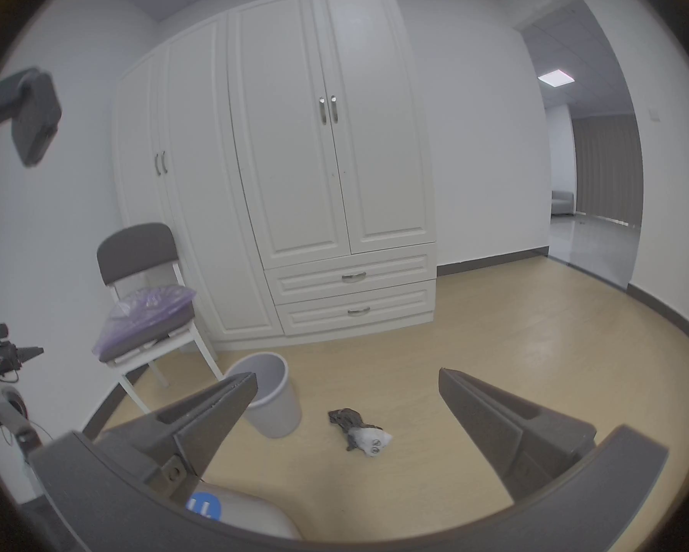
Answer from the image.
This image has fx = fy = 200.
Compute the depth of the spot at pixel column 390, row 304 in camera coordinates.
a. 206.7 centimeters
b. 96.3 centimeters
b
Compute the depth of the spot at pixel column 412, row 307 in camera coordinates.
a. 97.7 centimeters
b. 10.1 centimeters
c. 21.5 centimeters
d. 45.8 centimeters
a
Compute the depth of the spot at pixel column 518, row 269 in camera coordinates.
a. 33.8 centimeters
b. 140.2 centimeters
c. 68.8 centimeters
b
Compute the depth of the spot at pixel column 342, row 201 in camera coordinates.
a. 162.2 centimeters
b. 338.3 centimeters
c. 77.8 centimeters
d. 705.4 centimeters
c
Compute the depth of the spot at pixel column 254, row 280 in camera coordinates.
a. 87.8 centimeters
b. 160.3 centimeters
a
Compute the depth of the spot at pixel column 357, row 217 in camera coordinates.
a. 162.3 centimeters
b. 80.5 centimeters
b
